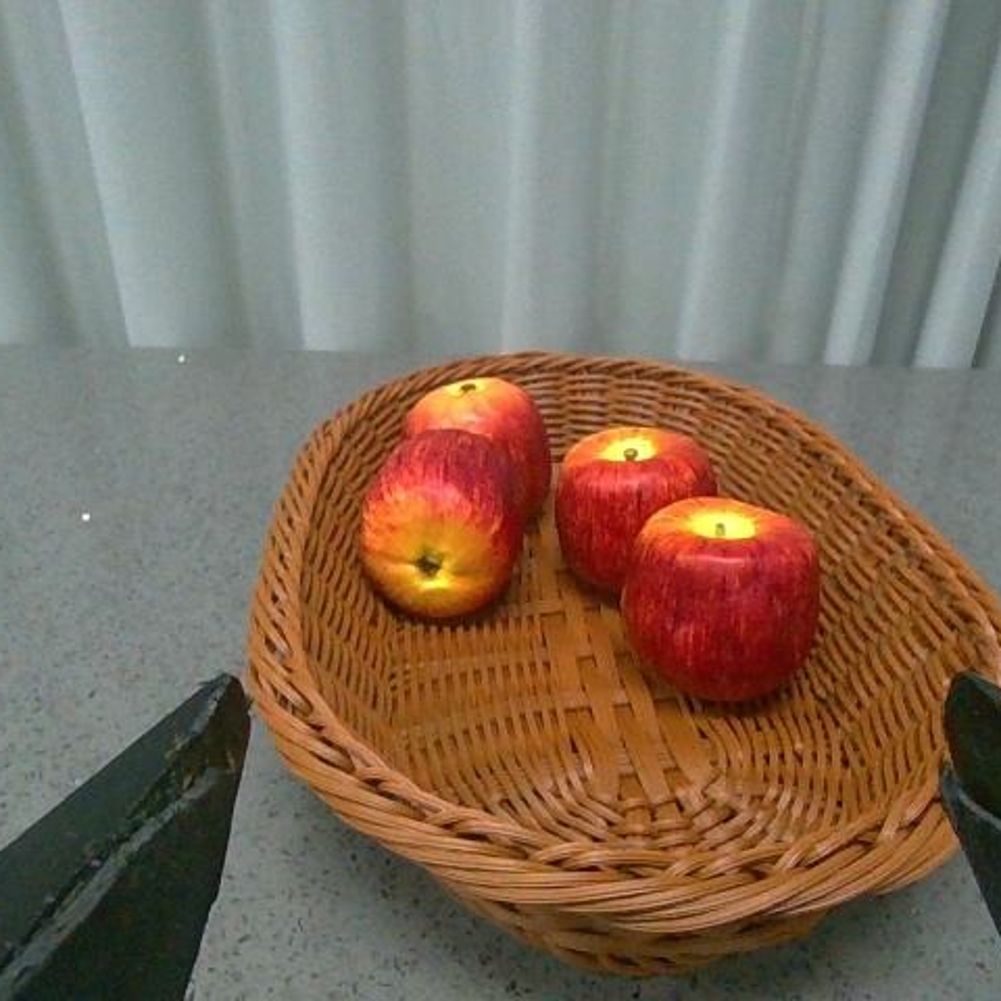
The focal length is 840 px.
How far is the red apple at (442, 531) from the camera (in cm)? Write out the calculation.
Actual size ≈ 7.4 cm
Opposite edges: (442, 430), (442, 616)
Size in pixels = 616 - 430 = 186 px
Distance from the camera = focal length · actual size / size in pixels = 840 · 7.4 / 186 = 33.4 cm
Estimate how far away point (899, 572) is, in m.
0.303
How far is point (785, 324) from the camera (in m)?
0.684
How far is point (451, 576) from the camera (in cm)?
32.2
